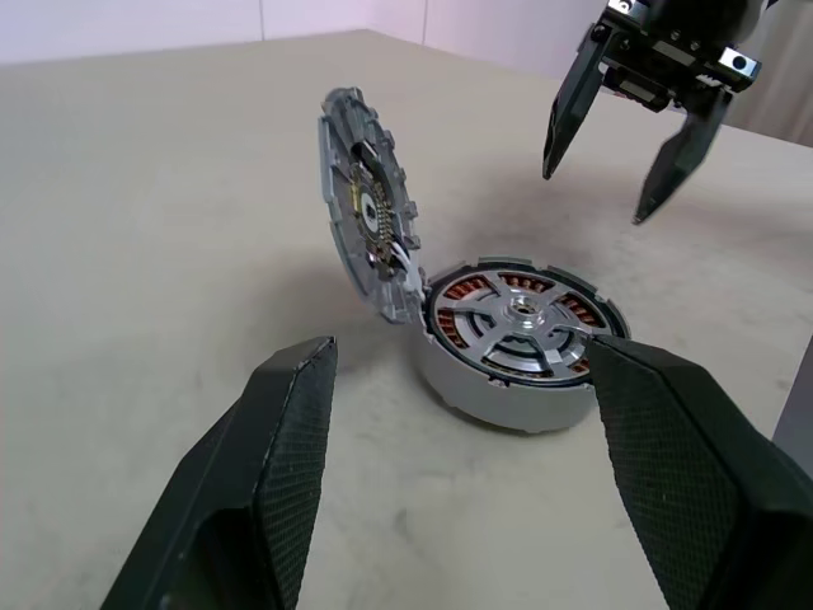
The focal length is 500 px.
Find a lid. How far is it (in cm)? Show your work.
Pixel: (365, 196)
Endpoints: (341, 89), (399, 323)
Apparent size = sqrt((399 - 341)^2 + (323 - 89)^2) = 241 px
Physical size ≈ 8.0 cm
Distance from the camera = focal length * physical size / apparent size = 500 * 8.0 / 241 = 16.6 cm
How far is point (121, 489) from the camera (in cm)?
15.3
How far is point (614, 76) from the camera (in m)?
0.247
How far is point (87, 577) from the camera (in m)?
0.132
